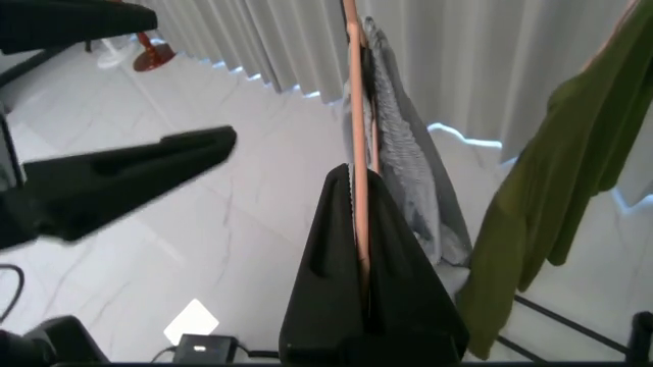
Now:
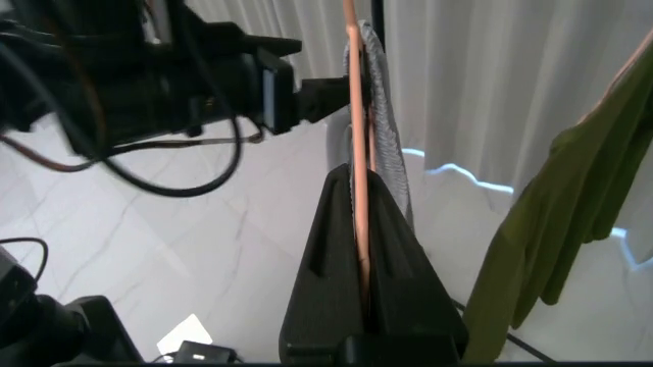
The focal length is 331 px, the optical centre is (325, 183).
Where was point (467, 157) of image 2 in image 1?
[453, 115]
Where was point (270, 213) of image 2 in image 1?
[257, 194]
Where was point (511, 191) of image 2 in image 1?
[500, 145]
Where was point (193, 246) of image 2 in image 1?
[181, 237]
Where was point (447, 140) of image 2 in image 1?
[431, 99]
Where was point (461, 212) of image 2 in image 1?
[451, 173]
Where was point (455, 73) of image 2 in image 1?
[434, 27]
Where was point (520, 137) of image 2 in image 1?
[506, 89]
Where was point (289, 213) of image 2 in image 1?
[276, 192]
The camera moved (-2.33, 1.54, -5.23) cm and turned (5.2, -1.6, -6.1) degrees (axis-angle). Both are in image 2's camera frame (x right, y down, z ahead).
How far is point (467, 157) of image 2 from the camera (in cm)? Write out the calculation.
In image 1: (453, 115)
Lens distortion: small
Corrected for the turn = (453, 115) rotated by (-5.2, 1.6, 6.1) degrees = (467, 160)
Shift in y = 160 − 157 = 3 px, too small to triangulate
Estimated depth ≈ 149.0 cm
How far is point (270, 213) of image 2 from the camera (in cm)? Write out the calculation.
In image 1: (257, 194)
Lens distortion: small
Corrected for the turn = (257, 194) rotated by (-5.2, 1.6, 6.1) degrees = (264, 217)
Shift in x = 264 − 270 = -6 px, too small to triangulate
Estimated depth ≈ 159.6 cm
